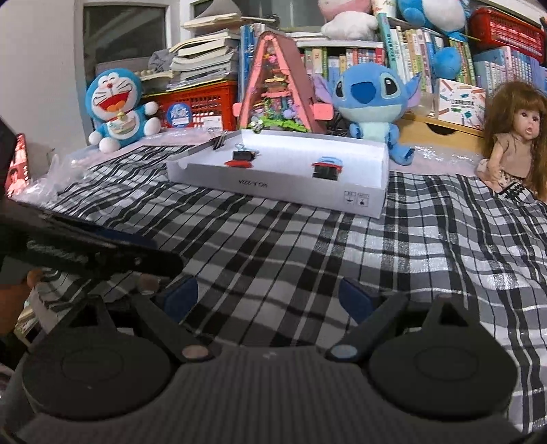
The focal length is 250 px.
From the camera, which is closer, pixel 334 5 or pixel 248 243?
pixel 248 243

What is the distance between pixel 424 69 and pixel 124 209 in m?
0.659

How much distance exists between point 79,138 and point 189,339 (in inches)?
30.17

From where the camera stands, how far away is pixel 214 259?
212 millimetres

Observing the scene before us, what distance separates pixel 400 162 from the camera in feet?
1.344

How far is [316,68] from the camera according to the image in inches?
20.61

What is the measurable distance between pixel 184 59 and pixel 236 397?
0.739 metres

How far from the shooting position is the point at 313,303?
0.555 ft

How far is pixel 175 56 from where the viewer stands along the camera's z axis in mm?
590

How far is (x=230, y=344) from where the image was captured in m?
0.143

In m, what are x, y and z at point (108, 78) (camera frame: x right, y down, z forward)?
(-0.440, -0.379, 0.512)

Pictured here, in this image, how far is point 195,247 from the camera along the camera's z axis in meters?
0.227

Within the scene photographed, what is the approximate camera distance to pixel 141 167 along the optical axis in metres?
0.431

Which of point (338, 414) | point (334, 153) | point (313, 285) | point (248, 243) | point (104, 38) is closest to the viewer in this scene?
point (338, 414)

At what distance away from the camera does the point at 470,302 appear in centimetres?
14.1

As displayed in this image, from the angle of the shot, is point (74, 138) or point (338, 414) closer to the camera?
point (338, 414)

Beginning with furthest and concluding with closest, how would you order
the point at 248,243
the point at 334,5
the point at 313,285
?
the point at 334,5
the point at 248,243
the point at 313,285

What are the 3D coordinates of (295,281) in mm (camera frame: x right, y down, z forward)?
(18, 48, 185)

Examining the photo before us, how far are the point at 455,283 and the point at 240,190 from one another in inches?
9.95

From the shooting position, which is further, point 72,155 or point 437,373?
point 72,155

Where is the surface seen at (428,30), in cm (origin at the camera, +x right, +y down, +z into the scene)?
(36.9, -43.8, 38.6)

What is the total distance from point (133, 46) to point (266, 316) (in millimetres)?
940

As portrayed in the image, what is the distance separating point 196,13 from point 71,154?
2.316ft
